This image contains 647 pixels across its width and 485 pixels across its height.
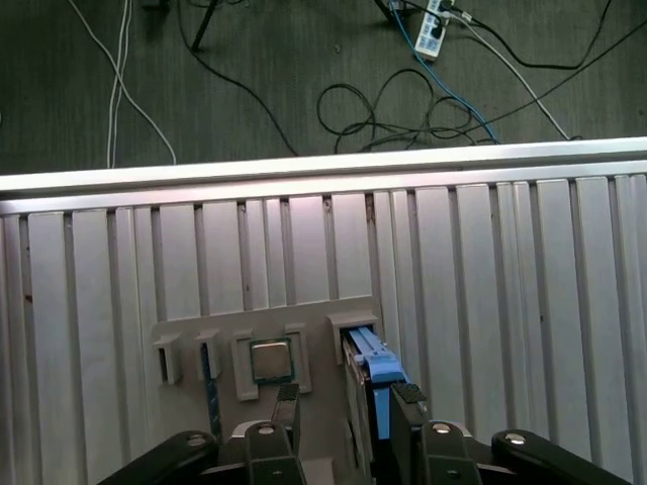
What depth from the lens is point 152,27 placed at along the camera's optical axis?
1.210 meters

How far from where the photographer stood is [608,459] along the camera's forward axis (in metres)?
0.380

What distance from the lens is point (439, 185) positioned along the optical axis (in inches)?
15.06

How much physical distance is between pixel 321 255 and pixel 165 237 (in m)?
0.146

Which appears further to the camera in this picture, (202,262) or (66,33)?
(66,33)

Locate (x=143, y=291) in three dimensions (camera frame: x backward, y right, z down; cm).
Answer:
(-36.8, -16.4, 4.1)

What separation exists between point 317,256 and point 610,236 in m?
0.286

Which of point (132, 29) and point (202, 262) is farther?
point (132, 29)

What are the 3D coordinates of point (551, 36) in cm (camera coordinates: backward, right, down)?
(-127.6, 74.1, -67.7)

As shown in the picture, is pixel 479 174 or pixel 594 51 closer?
pixel 479 174

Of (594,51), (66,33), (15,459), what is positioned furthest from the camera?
(594,51)

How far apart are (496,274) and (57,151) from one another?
1297 millimetres

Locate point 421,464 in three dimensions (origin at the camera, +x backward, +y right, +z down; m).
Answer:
(-0.101, 0.025, 0.055)

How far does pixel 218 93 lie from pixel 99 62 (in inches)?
14.80

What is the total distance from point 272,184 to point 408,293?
0.164 metres

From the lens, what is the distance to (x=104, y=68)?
47.45 inches

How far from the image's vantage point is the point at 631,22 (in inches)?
50.76

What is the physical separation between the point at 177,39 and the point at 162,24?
6.6cm

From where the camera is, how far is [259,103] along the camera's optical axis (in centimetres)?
121.5

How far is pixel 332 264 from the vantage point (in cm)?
37.9

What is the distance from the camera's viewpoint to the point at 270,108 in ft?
3.992

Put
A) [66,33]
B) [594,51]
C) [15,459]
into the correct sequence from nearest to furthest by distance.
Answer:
[15,459] → [66,33] → [594,51]

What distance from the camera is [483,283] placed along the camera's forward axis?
382 mm
